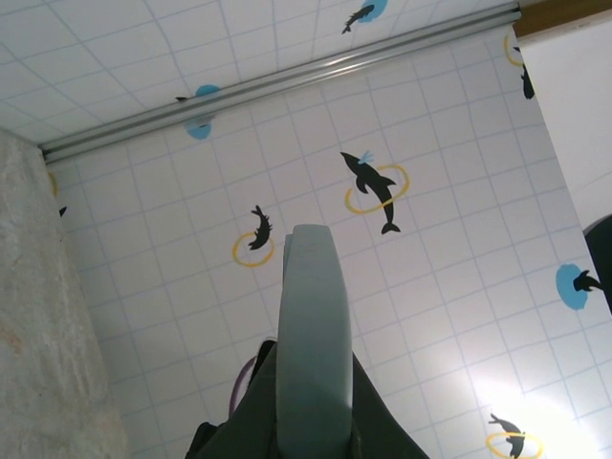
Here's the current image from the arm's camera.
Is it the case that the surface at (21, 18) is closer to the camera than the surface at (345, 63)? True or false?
true
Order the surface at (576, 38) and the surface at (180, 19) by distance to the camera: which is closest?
the surface at (180, 19)
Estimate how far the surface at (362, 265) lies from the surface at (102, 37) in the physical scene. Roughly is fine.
55 cm
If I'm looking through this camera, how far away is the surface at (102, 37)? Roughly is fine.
47 cm
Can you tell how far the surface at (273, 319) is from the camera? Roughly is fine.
72 cm
